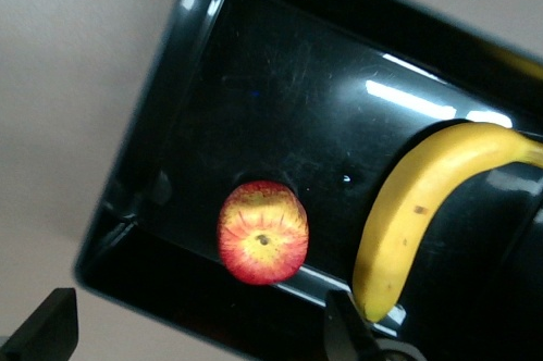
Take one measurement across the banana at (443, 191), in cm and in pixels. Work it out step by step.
Physical size ≈ 16.0 cm
Endpoints: (353, 272), (512, 130)
Apparent size = sqrt((512 - 353)^2 + (272 - 130)^2) = 213 px
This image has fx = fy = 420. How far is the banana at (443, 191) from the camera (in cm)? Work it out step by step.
Depth = focal length * physical size / apparent size = 420 * 16.0 / 213 = 31.5 cm
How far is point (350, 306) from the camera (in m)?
0.14
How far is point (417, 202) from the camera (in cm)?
30.7
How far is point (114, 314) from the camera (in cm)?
38.5
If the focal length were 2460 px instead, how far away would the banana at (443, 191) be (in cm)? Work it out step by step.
Depth = focal length * physical size / apparent size = 2460 * 16.0 / 213 = 184.8 cm
